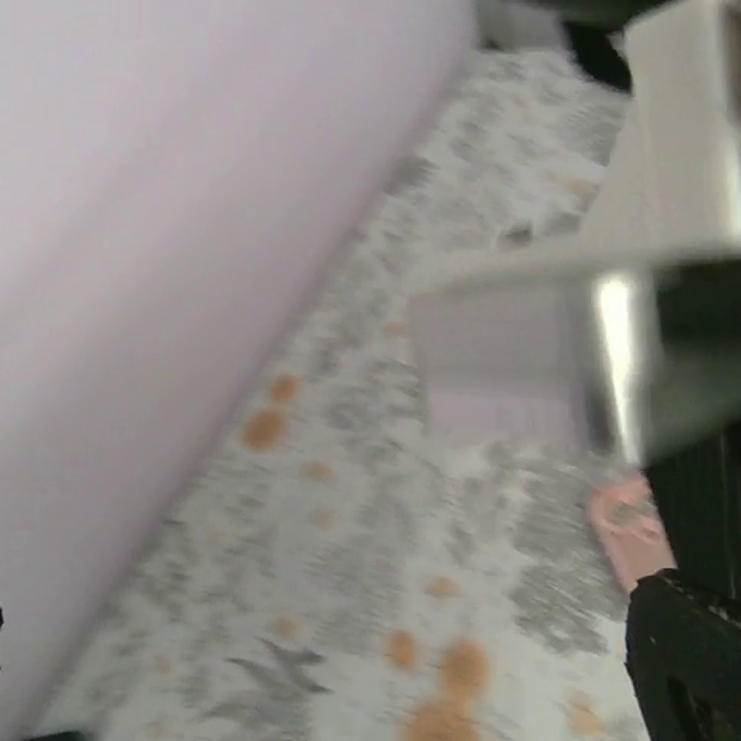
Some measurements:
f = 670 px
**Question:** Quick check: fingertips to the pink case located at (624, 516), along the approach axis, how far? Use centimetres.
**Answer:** 25.7 centimetres

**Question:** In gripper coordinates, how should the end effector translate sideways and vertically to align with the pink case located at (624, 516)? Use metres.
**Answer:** right: 0.192 metres / down: 0.178 metres

